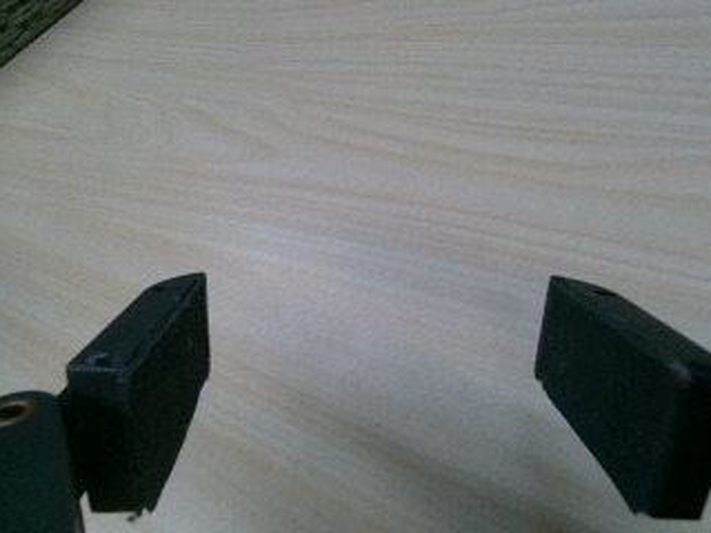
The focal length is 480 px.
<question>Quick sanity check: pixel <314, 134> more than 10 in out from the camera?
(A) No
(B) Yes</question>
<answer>A</answer>
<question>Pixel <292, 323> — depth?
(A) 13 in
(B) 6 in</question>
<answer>B</answer>
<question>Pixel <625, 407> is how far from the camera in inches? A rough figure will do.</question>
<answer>3 in</answer>
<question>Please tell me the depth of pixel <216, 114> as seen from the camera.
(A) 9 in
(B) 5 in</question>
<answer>A</answer>
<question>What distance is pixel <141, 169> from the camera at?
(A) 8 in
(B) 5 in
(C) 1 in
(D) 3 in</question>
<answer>A</answer>
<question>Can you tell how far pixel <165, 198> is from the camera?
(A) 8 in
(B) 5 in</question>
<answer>A</answer>
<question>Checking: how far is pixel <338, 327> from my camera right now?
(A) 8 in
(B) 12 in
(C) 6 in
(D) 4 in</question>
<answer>C</answer>
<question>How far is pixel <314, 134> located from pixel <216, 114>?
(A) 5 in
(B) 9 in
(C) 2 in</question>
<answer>C</answer>
